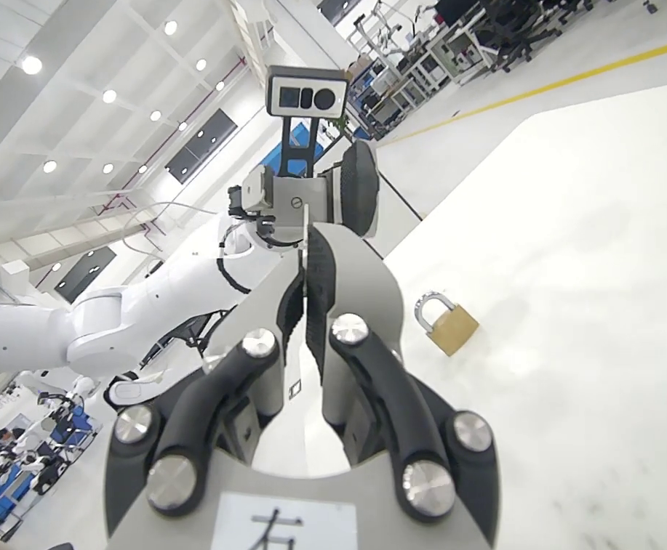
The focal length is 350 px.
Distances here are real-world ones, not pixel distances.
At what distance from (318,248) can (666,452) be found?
8.24 inches

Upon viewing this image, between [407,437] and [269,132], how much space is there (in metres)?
6.070

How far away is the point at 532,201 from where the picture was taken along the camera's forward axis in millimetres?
442

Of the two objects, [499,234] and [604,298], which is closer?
[604,298]

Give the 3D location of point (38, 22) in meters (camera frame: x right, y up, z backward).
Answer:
(-2.583, 2.232, -2.460)

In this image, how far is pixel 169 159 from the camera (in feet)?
18.237

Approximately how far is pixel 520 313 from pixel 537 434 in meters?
0.118

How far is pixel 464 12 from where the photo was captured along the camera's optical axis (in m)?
3.743

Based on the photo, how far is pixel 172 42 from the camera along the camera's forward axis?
411.1 cm

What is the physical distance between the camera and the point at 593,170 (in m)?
0.395

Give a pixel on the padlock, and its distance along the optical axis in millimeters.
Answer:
(449,324), 356 millimeters

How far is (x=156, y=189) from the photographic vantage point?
5.627 meters

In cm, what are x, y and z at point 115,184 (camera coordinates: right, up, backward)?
(-373.7, 158.0, -547.0)

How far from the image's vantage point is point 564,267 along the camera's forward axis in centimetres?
33.1

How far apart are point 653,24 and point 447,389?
9.568ft

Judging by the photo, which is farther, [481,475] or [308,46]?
[308,46]

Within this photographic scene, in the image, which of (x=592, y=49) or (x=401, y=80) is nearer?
(x=592, y=49)

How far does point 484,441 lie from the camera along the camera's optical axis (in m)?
0.074
